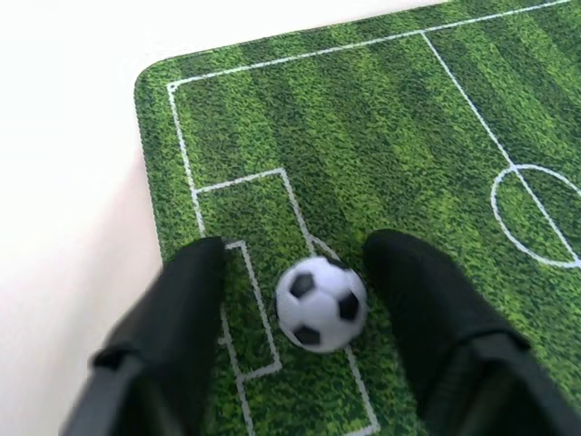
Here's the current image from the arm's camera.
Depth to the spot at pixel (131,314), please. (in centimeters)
That's 7.1 cm.
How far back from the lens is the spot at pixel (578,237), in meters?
It's about 0.108 m away.
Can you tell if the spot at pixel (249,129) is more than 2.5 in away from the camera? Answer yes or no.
yes
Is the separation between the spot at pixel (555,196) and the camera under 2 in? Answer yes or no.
no
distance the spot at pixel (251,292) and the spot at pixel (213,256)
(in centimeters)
It comes to 1.6 cm.
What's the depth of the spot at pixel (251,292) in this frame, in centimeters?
Around 10.1 cm.
